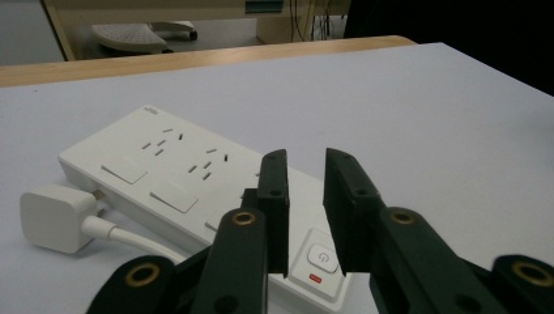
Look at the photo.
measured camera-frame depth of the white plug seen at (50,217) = 16.1 cm
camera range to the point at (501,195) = 26.2 cm
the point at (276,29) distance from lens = 181.1 cm
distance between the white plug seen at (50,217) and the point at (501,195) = 35.4 cm
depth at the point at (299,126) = 30.4 cm
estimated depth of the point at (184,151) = 21.8 cm
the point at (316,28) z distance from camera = 174.9 cm
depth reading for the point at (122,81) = 32.5 cm
